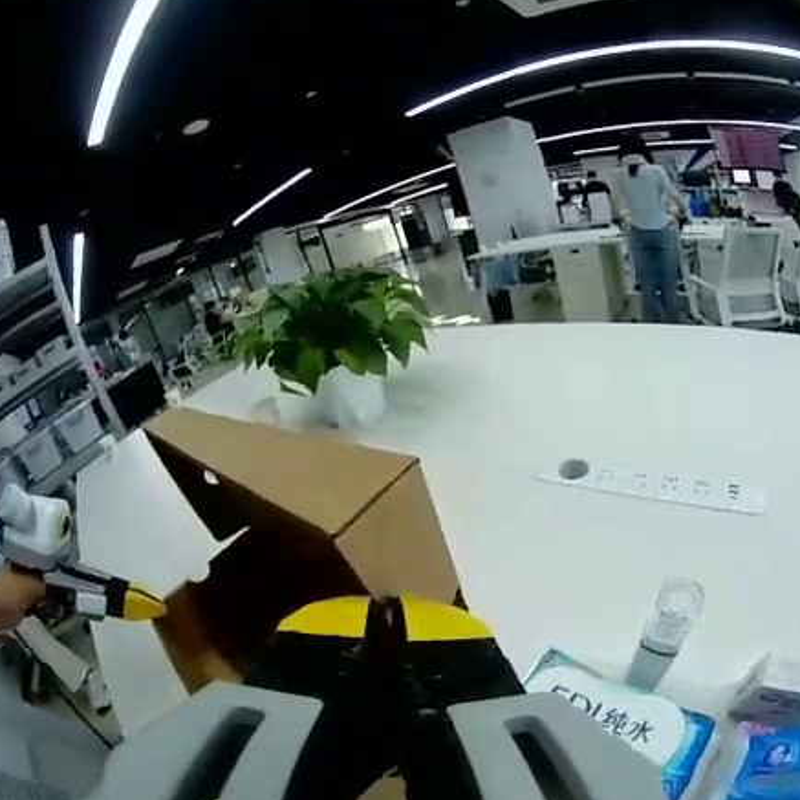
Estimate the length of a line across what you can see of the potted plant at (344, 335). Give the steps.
Physical span: about 24.2 cm
Edges: (275, 288), (387, 364)
Span in the image = sqrt((387 - 275)^2 + (364 - 288)^2) = 135 px
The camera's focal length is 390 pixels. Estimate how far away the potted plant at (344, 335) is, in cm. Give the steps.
Depth = focal length * physical span / span in the image = 390 * 24.2 / 135 = 69.9 cm
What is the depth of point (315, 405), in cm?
93.3
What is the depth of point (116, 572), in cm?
52.6
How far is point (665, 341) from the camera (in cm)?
65.8
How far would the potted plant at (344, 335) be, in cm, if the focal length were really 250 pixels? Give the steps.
Depth = focal length * physical span / span in the image = 250 * 24.2 / 135 = 44.8 cm
